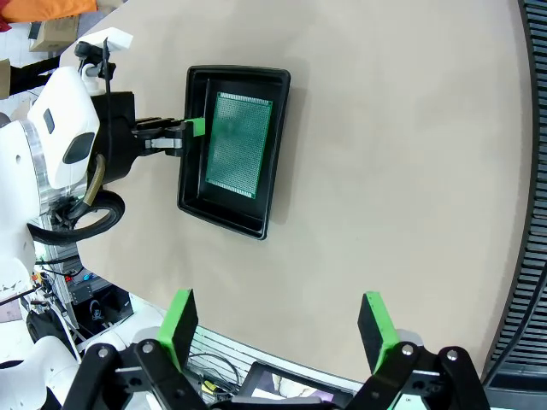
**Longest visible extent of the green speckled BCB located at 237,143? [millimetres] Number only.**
118

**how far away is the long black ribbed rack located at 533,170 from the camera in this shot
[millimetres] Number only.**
199

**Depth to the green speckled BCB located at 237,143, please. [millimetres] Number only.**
361

